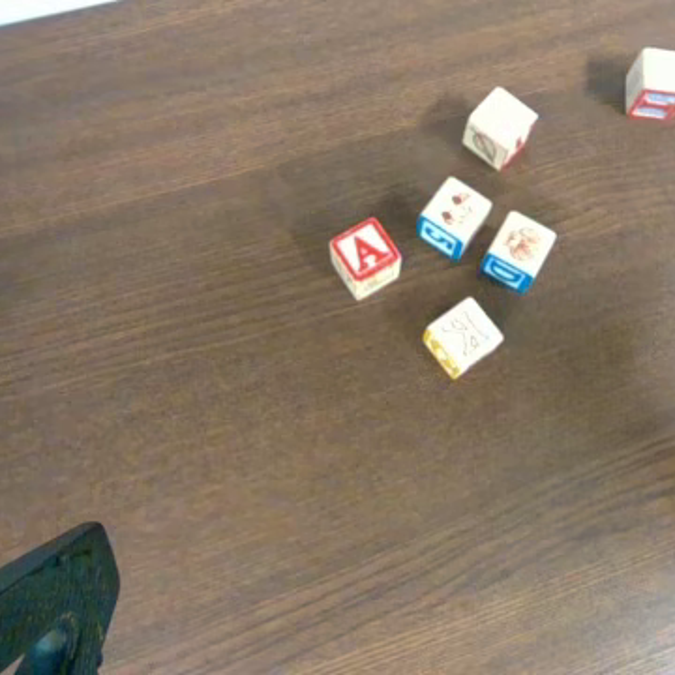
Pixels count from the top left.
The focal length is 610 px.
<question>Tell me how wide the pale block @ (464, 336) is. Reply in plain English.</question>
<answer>The width across the pale block @ (464, 336) works out to 3.6 centimeters.</answer>
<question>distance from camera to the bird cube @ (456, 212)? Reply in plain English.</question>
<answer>The bird cube @ (456, 212) has a depth from the camera of 35.1 centimeters.</answer>
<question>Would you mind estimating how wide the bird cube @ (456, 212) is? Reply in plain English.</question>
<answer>The breadth of the bird cube @ (456, 212) is about 3.1 centimeters.</answer>
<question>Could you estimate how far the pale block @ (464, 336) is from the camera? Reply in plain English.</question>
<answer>The camera is separated from the pale block @ (464, 336) by 33.1 centimeters.</answer>
